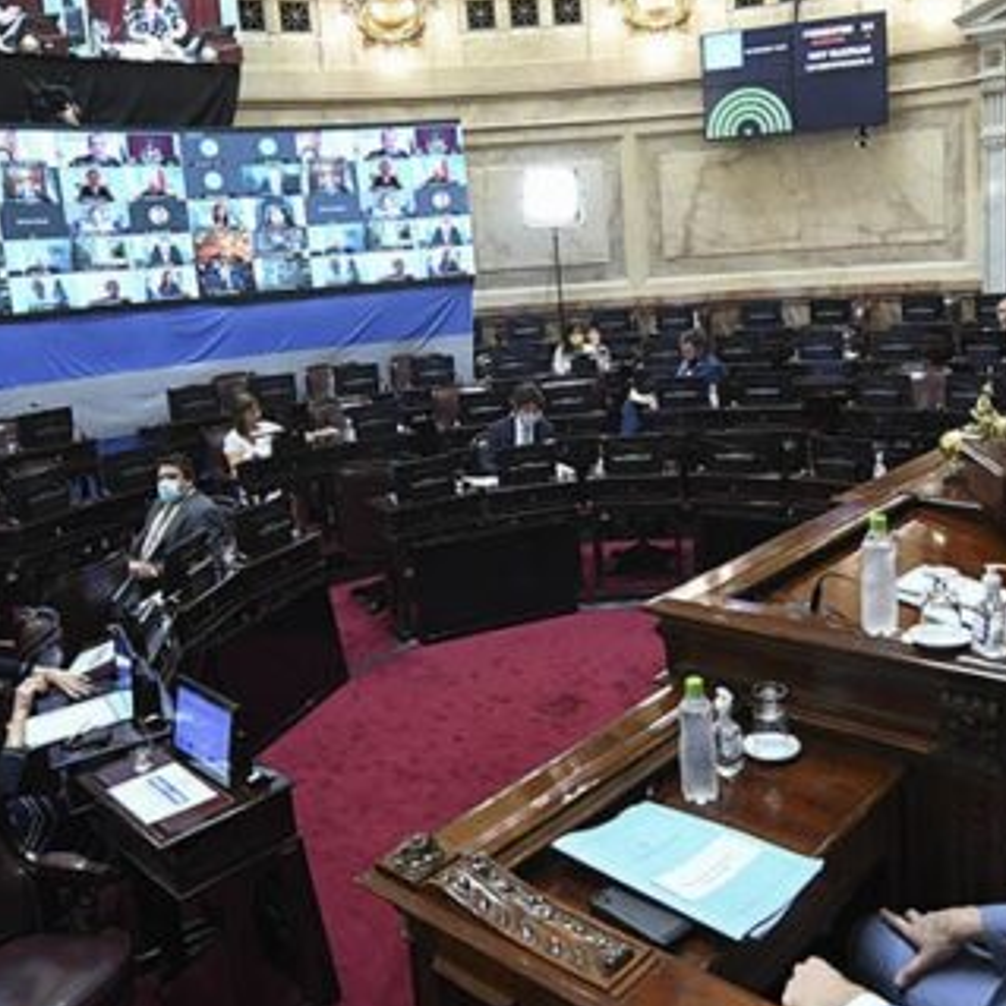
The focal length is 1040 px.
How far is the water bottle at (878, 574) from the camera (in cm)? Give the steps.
Opposite edges: (876, 511), (880, 638)
Actual size ~ 33.7 cm
Size in pixels = sqrt((880 - 876)**2 + (638 - 511)**2) = 127 px
Depth = focal length * actual size / size in pixels = 1040 * 33.7 / 127 = 276.0 cm
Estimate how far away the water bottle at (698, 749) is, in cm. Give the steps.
Opposite edges: (692, 675), (701, 807)
Actual size ~ 29.7 cm
Size in pixels = sqrt((701 - 692)**2 + (807 - 675)**2) = 132 px
Depth = focal length * actual size / size in pixels = 1040 * 29.7 / 132 = 234.0 cm
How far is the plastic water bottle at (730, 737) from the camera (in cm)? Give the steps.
Opposite edges: (725, 686), (732, 778)
Actual size ~ 21.8 cm
Size in pixels = sqrt((732 - 725)**2 + (778 - 686)**2) = 92 px
Depth = focal length * actual size / size in pixels = 1040 * 21.8 / 92 = 246.4 cm
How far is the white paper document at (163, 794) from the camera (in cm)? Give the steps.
Opposite edges: (106, 788), (221, 794)
Actual size ~ 33.9 cm
Size in pixels = sqrt((221 - 106)**2 + (794 - 788)**2) = 115 px
Depth = focal length * actual size / size in pixels = 1040 * 33.9 / 115 = 306.6 cm
